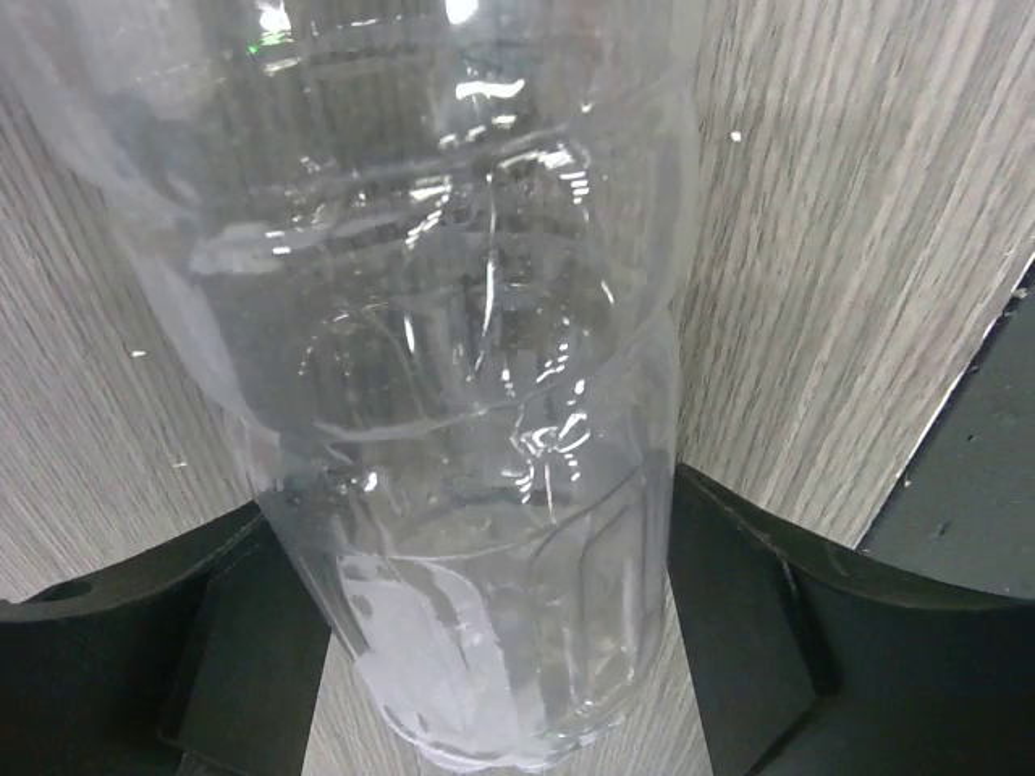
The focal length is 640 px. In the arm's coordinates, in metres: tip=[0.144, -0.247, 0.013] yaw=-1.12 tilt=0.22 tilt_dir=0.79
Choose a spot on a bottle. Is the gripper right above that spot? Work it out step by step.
Bottle: at (405, 219)
Where the gripper would land: (504, 469)
Offset right in the picture ≈ -0.012 m
Offset up in the picture ≈ 0.070 m
Picture right, in the arm's axes = (cos(yaw), sin(yaw)) = (cos(-1.12), sin(-1.12)) = (0.436, -0.900)
Picture up, in the arm's axes = (-sin(yaw), cos(yaw)) = (0.900, 0.436)
Move = offset right × picture right + offset up × picture up = -0.012 × (0.436, -0.900) + 0.070 × (0.900, 0.436) = (0.058, 0.041) m
New position = tip + move = (0.144, -0.247) + (0.058, 0.041) = (0.202, -0.206) m
Distance to move = √(0.058² + 0.041²) = 0.071 m
Lined up (within 0.02 m)? 0.071 ≥ 0.02, so no
